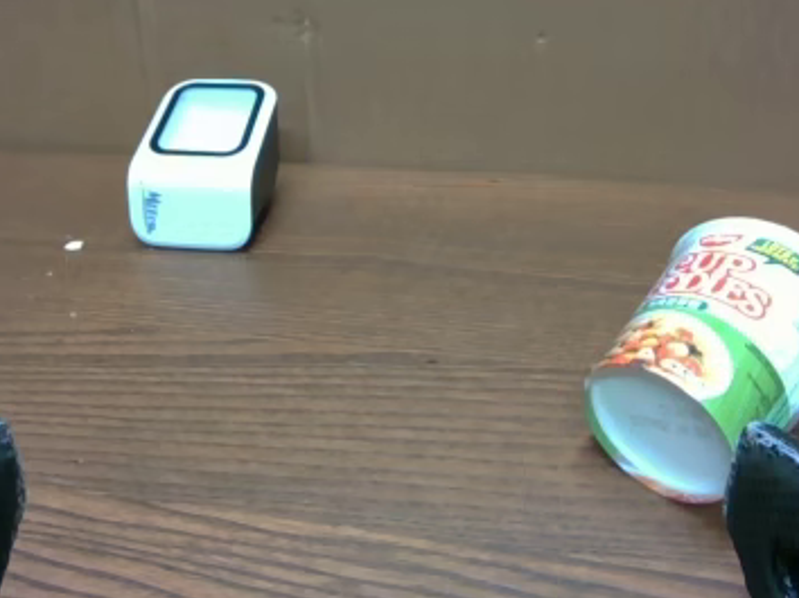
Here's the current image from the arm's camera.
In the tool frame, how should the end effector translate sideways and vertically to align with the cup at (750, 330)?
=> 15.5 cm right and 10.4 cm down.
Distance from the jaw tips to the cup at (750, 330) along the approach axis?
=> 17.8 cm.
